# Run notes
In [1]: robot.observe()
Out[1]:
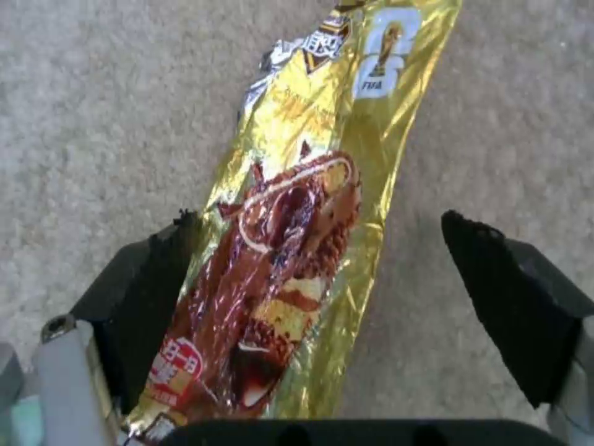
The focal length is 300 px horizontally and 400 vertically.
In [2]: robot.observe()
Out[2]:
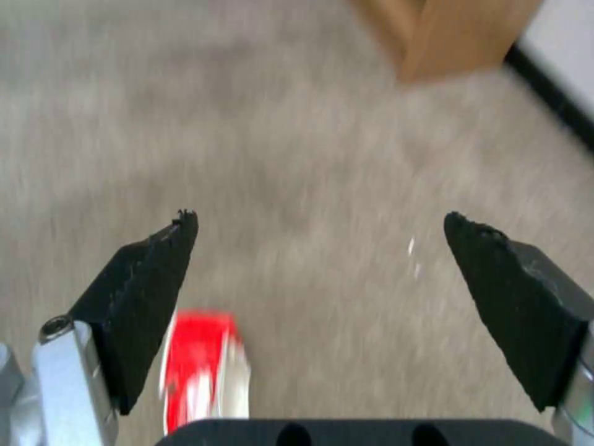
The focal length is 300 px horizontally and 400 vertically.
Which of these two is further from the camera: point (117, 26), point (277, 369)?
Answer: Point (117, 26) lies farther out.
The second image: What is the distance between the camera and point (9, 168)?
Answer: Looks like 393 millimetres.
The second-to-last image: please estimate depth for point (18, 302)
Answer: About 119 millimetres.
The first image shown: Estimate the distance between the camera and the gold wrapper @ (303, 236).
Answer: Maybe 109 millimetres.
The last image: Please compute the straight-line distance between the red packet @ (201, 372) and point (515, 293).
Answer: About 269 millimetres apart.
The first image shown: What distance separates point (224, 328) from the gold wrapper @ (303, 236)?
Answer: It's about 37 millimetres.
